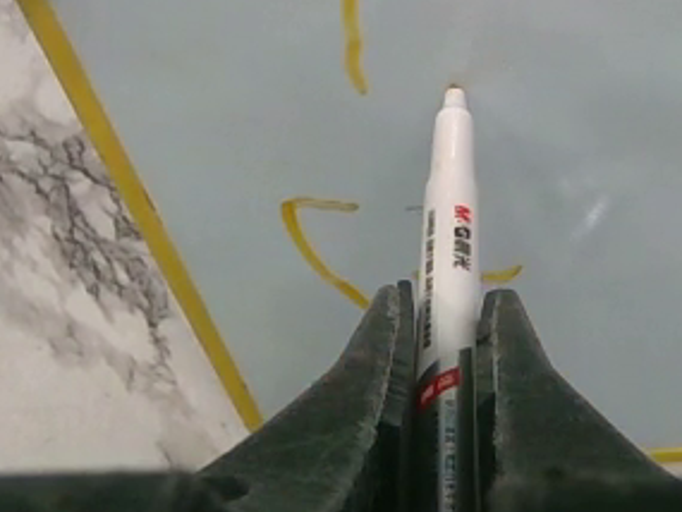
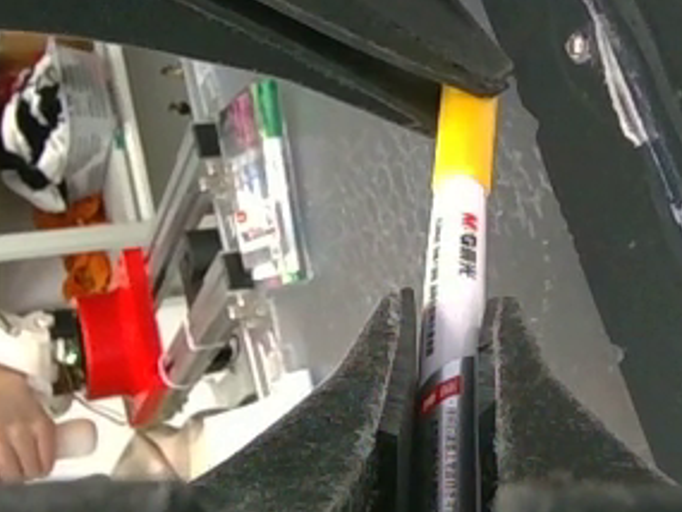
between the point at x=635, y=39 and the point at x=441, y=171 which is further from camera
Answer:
Comparing the point at x=635, y=39 with the point at x=441, y=171, the object at greater depth is the point at x=635, y=39.
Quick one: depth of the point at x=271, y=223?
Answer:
Along the camera's viewing axis, the point at x=271, y=223 is 67.0 centimetres out.
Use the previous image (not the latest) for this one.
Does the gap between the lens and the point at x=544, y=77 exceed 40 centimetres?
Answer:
nope
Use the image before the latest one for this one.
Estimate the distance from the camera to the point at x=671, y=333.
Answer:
Seen from the camera, the point at x=671, y=333 lies at a depth of 24.2 centimetres.
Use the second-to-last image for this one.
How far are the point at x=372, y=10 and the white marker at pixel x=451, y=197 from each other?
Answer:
The 3D distance between the point at x=372, y=10 and the white marker at pixel x=451, y=197 comes to 4.7 centimetres.
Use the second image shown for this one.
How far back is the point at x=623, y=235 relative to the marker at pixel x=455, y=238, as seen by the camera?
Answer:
Taking the marker at pixel x=455, y=238 as the reference, the point at x=623, y=235 is farther away by 18.2 centimetres.
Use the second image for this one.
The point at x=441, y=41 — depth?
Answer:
Relative to the camera, the point at x=441, y=41 sits at a depth of 17.9 centimetres.
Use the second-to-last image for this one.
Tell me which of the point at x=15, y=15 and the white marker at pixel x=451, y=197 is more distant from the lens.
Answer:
Comparing how far the point at x=15, y=15 and the white marker at pixel x=451, y=197 are from the camera, the farther is the point at x=15, y=15.
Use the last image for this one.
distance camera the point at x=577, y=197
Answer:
The distance between the lens and the point at x=577, y=197 is 36.3 centimetres.
